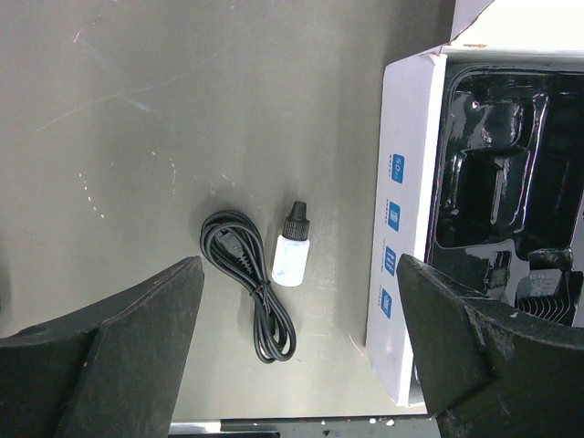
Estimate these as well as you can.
The distance between the camera and the white box at 491,29 comes out to 6.1 in.
The distance between the camera and the small bottle at 293,244 comes out to 8.8 in.
Judging from the image, the small bottle at 293,244 is about 2.2 in long.
The breadth of the small bottle at 293,244 is about 0.8 in.
